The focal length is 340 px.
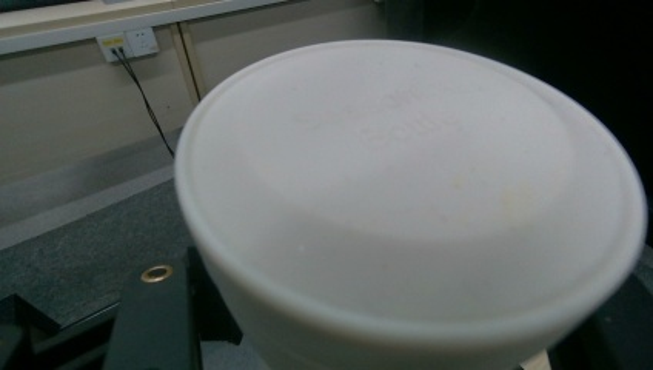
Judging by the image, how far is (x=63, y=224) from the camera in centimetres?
134.5

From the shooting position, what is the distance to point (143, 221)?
1371 mm

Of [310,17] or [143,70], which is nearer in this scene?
[143,70]

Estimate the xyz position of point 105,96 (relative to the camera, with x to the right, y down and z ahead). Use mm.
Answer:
(-790, -318, 1185)

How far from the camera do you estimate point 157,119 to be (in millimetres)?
1337

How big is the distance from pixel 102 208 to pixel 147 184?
20.0 cm

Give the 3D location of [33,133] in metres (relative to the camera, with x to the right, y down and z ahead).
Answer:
(-0.995, -0.176, 1.124)

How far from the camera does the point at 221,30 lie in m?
1.316

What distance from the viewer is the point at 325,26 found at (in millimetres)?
1578

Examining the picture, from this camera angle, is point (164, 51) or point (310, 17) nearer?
point (164, 51)

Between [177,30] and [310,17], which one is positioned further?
[310,17]

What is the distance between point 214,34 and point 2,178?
0.900m

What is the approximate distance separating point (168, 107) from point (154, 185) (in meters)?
0.393

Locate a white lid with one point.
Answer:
(408, 191)

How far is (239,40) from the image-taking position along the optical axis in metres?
1.382

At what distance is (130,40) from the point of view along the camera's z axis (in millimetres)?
1125

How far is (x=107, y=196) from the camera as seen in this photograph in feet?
4.757

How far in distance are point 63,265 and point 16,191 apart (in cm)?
52.1
